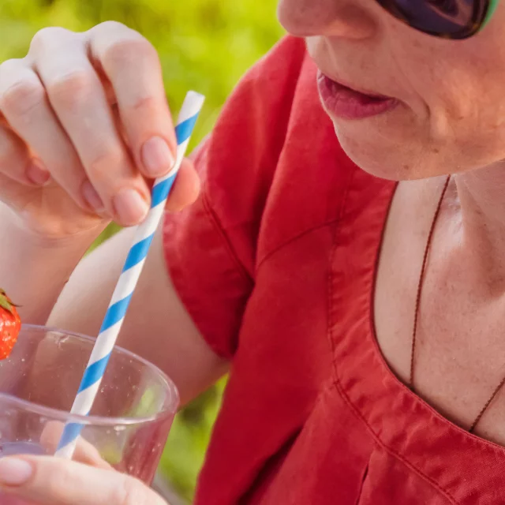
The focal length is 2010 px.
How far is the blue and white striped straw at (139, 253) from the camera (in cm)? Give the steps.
Edges: (197, 93), (63, 456)
True size ≈ 15.2 cm
Size in pixels = √((197 - 63)² + (456 - 93)²) = 387 px
Depth = focal length · true size / size in pixels = 2010 · 15.2 / 387 = 78.9 cm
